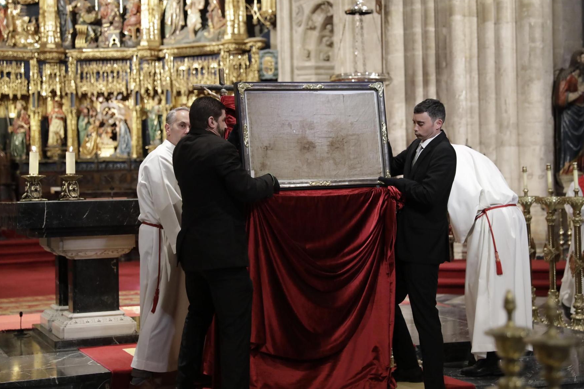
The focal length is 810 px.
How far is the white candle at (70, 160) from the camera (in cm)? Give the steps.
Edge pixels: (70, 146), (70, 174)
Physical span ≈ 19.5 cm
Span in pixels = 174 - 146 = 28 px
Depth = focal length · physical span / span in pixels = 810 · 19.5 / 28 = 564.1 cm
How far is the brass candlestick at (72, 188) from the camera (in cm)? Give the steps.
Edge pixels: (70, 173), (70, 200)
Physical span ≈ 18.8 cm
Span in pixels = 200 - 173 = 27 px
Depth = focal length · physical span / span in pixels = 810 · 18.8 / 27 = 564.0 cm
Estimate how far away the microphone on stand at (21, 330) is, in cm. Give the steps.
Edge pixels: (19, 311), (26, 336)
Physical span ≈ 19.0 cm
Span in pixels = √((26 - 19)² + (336 - 311)²) = 26 px
Depth = focal length · physical span / span in pixels = 810 · 19.0 / 26 = 591.9 cm
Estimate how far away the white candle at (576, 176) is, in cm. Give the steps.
Edge pixels: (575, 161), (576, 191)
Physical span ≈ 24.4 cm
Span in pixels = √((576 - 575)² + (191 - 161)²) = 30 px
Depth = focal length · physical span / span in pixels = 810 · 24.4 / 30 = 658.8 cm
